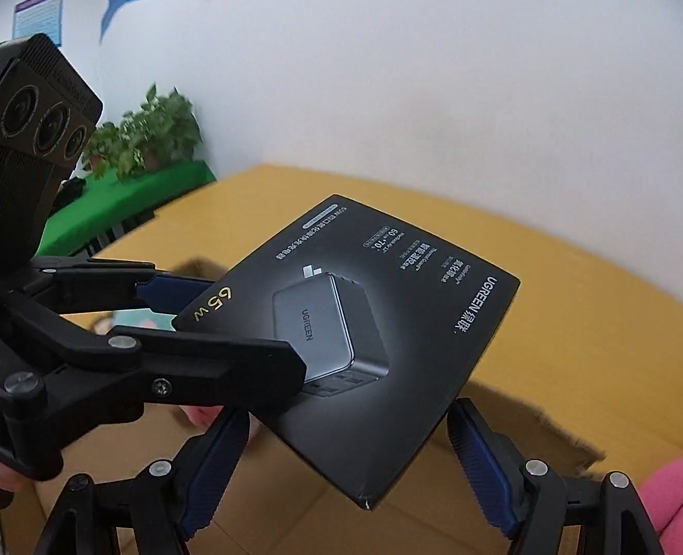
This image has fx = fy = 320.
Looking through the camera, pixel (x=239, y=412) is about 4 inches away.
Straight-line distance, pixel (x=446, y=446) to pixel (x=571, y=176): 21 inches.
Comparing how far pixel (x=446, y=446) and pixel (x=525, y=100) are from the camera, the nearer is pixel (x=446, y=446).
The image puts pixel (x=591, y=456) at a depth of 5 inches.
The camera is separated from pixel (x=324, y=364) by 4 inches.
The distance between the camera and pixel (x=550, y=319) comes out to 14 inches.
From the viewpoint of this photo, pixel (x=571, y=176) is 18 inches away.
